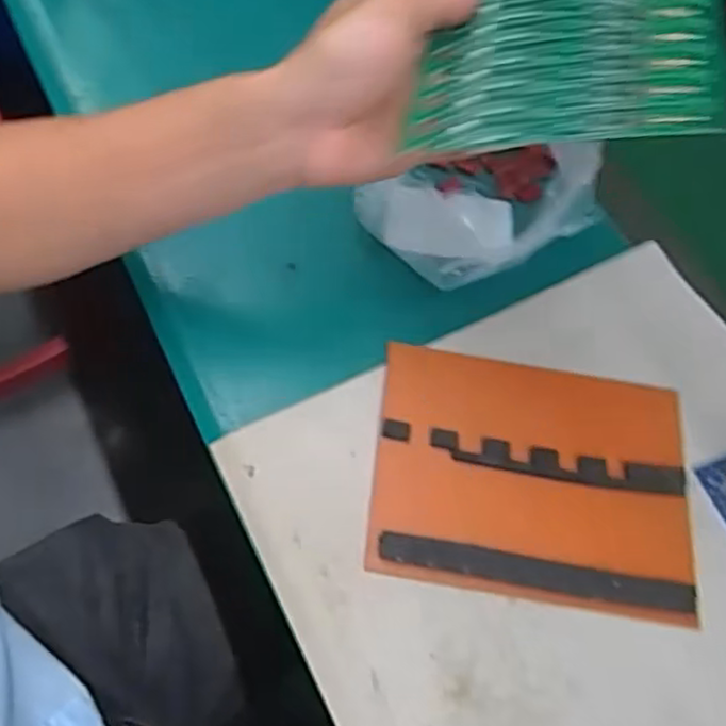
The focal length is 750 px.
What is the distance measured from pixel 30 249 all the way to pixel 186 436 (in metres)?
0.867

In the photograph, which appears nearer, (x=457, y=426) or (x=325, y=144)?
(x=325, y=144)

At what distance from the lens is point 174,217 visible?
1.190ft

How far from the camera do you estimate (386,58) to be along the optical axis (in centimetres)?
31.4

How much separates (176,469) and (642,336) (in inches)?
35.59

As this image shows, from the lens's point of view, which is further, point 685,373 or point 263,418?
point 685,373

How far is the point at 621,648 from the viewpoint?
0.403 metres

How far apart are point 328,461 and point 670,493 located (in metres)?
0.188

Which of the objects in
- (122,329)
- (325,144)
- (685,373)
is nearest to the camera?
(325,144)

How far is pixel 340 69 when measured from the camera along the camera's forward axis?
0.310 meters

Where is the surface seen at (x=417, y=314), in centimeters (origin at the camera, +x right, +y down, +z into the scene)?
(3.2, -3.1, 46.3)

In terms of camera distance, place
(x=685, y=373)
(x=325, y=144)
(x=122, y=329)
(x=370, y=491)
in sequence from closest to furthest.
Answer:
(x=325, y=144)
(x=370, y=491)
(x=685, y=373)
(x=122, y=329)

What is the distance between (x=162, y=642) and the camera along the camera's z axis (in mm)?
553

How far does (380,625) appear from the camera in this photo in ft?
1.271

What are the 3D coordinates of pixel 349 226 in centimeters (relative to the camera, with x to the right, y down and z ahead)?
(-0.9, -8.6, 46.8)

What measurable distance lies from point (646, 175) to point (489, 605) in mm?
286

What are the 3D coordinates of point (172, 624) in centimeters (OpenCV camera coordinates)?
(-14.3, 19.4, 56.4)

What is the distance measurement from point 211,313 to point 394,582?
0.185m

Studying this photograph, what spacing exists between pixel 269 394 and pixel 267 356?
2.6cm

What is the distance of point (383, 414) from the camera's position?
16.91 inches

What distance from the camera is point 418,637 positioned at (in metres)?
0.388

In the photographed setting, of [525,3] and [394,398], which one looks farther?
[394,398]

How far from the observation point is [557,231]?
1.393 feet
